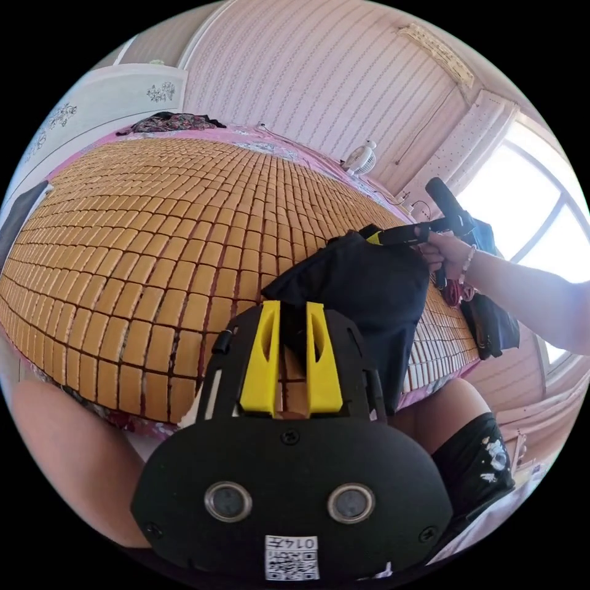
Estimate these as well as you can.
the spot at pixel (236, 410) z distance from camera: 5.8 centimetres
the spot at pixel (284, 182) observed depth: 50.5 centimetres
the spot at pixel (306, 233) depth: 35.5 centimetres
